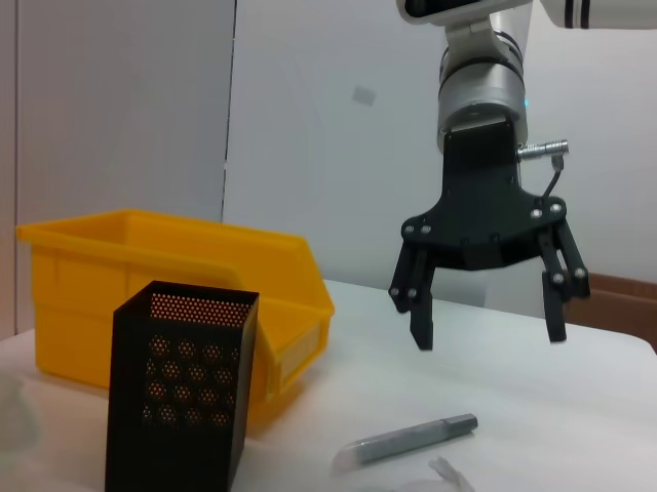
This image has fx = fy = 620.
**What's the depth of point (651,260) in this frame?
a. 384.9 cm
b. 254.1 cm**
b

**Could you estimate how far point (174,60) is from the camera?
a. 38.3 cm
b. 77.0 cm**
b

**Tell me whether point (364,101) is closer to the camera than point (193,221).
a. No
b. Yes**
a

